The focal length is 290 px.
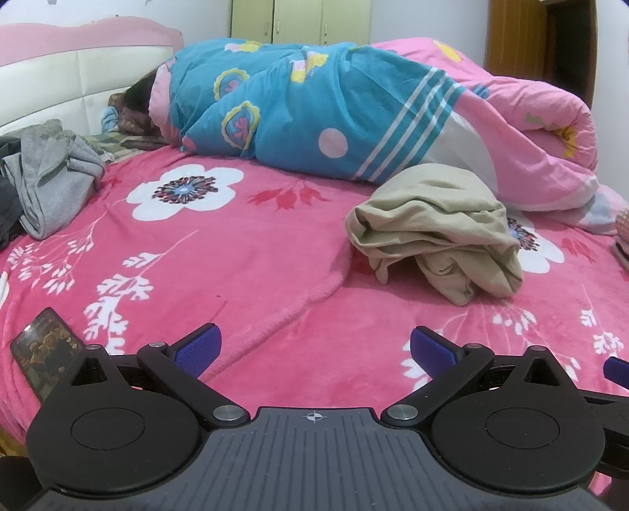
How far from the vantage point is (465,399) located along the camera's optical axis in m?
0.063

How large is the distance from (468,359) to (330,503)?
0.069 meters

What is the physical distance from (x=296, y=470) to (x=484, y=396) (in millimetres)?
52

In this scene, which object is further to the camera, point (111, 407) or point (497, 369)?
point (497, 369)

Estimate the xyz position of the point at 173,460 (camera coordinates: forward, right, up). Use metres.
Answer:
(0.044, -0.028, -0.041)

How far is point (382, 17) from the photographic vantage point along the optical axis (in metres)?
1.654

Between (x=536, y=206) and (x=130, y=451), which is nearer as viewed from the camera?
(x=130, y=451)

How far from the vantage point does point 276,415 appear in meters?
0.063

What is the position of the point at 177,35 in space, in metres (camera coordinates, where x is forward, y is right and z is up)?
(0.966, -0.632, 1.032)

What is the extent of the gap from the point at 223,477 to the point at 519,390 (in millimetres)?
78

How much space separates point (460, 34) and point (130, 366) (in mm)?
2811

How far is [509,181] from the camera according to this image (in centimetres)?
40.1

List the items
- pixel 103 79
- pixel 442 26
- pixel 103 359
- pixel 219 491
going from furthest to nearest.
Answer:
pixel 442 26 → pixel 103 79 → pixel 103 359 → pixel 219 491

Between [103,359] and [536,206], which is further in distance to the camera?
[536,206]

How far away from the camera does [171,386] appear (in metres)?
0.071

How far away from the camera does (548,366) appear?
7.0 cm

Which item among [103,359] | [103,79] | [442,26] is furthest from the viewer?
[442,26]

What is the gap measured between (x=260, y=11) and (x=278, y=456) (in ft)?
8.122

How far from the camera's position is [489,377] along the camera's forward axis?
80 mm

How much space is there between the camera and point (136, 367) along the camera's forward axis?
3.19 inches

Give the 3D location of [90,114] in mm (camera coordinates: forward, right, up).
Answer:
(701, -765, 490)

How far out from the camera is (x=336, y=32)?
5.912 ft

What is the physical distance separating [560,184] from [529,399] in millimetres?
500
